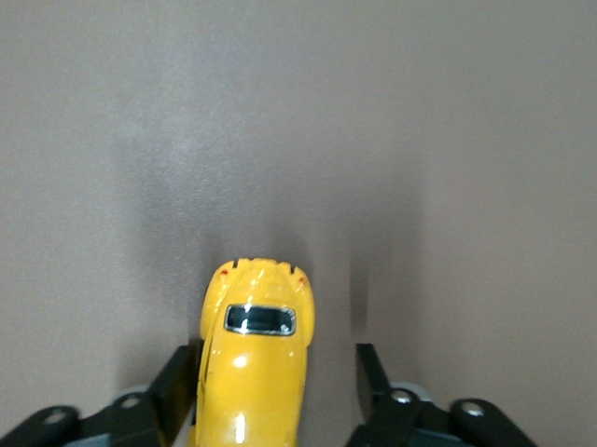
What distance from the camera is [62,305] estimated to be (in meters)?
0.15

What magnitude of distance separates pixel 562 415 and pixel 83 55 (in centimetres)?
28.5

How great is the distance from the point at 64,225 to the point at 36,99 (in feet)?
0.18

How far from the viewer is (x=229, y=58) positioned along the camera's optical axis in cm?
16.4

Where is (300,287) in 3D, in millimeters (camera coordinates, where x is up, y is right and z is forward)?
(-24, 0, 138)

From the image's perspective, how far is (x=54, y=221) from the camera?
0.15 meters

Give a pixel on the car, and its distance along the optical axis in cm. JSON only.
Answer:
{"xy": [256, 373], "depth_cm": 12.1}

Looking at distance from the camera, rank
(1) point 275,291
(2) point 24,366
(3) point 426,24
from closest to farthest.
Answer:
(1) point 275,291, (2) point 24,366, (3) point 426,24

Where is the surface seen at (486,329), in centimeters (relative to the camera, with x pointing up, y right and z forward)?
(-5.1, 9.1, 17.6)

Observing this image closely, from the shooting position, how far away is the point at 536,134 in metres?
0.18

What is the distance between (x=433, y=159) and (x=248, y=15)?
11.0 centimetres

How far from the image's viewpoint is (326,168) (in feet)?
0.55

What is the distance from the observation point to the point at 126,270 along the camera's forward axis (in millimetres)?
157

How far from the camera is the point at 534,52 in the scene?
7.14 inches

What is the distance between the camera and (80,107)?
0.511ft

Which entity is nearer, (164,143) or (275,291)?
(275,291)

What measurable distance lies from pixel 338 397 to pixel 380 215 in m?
0.09

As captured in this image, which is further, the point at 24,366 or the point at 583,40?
the point at 583,40
